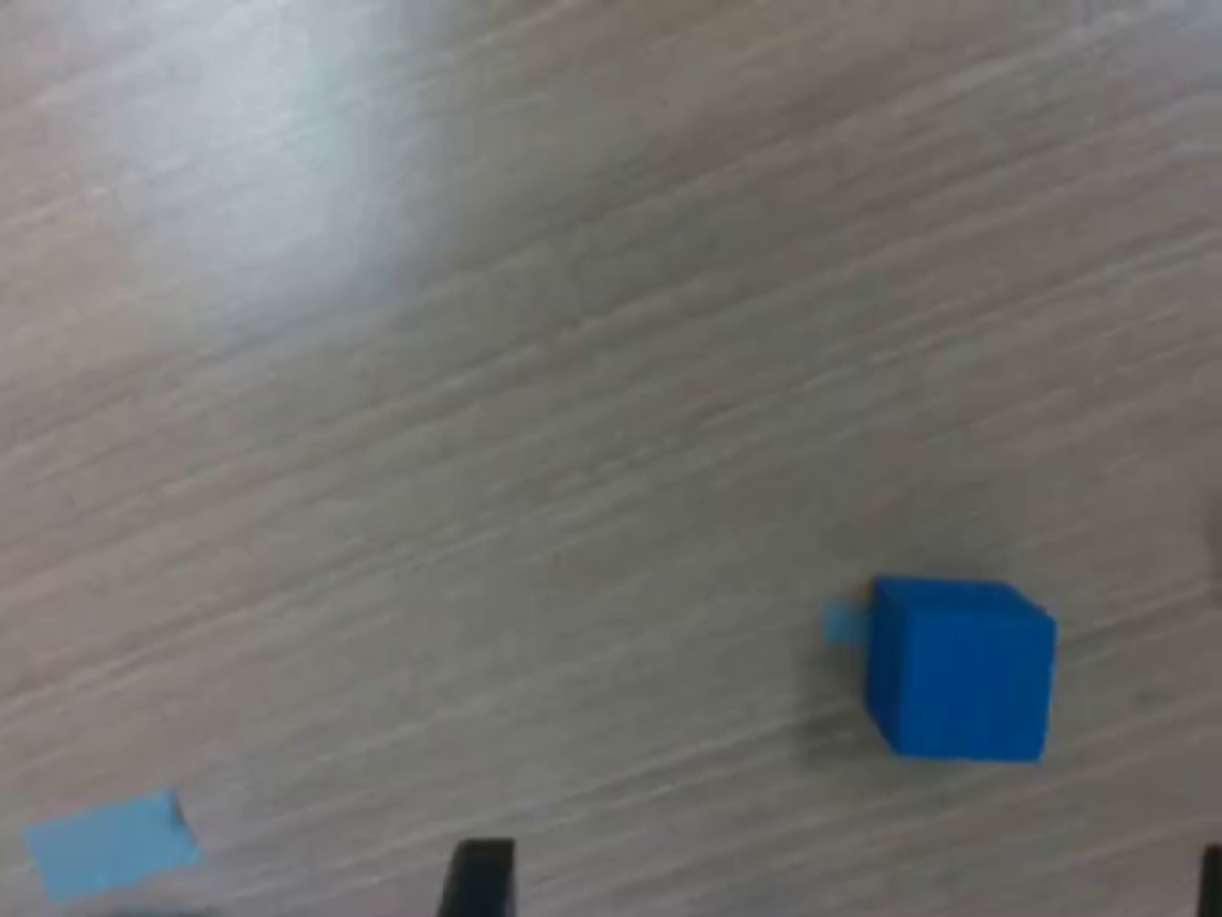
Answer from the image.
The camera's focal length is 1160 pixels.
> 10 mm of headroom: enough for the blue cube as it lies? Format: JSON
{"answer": false}
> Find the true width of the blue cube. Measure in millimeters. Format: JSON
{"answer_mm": 33}
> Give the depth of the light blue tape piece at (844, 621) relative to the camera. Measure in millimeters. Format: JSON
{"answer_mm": 223}
